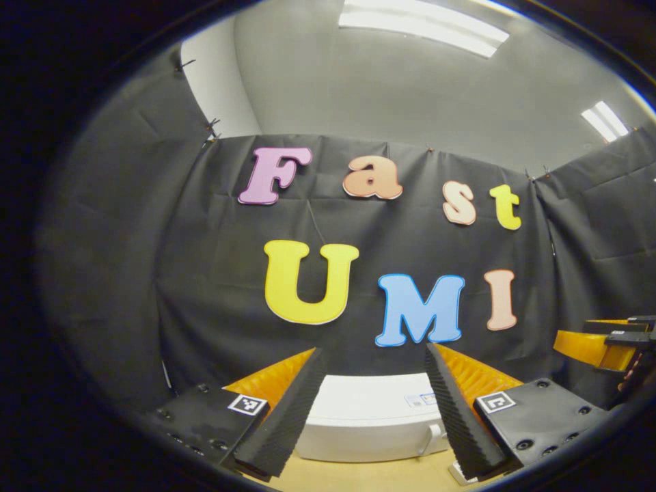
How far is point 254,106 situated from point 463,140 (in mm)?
2315

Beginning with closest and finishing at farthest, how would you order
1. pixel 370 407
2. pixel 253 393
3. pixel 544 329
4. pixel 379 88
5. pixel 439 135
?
1. pixel 253 393
2. pixel 370 407
3. pixel 544 329
4. pixel 379 88
5. pixel 439 135

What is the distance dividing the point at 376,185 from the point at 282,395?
0.93 meters

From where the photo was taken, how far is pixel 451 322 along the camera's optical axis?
707 mm

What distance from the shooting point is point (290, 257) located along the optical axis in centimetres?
79.1

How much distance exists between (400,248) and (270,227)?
51.1cm

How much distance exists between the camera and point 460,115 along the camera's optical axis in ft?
4.86

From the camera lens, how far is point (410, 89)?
1.44 metres

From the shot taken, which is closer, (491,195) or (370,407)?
(370,407)

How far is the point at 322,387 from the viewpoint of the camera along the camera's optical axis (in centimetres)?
51.0

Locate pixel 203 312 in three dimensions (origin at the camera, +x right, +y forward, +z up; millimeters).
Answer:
(-491, 703, -274)

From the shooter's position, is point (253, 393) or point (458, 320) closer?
point (253, 393)

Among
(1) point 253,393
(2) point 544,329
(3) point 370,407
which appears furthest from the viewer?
(2) point 544,329

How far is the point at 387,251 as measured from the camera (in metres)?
0.81

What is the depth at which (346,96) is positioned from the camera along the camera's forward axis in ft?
5.49

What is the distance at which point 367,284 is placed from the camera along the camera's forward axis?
0.77m

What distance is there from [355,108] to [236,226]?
1861mm

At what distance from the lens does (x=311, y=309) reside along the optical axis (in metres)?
0.73

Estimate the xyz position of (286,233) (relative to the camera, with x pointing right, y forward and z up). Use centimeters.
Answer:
(-16.0, 82.8, 5.5)

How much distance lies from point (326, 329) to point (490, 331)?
69.4 cm

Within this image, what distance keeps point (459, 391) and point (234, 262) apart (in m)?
0.82

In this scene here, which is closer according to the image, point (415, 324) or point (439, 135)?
point (415, 324)

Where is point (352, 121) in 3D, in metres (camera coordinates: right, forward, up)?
(0.181, 1.944, 1.473)
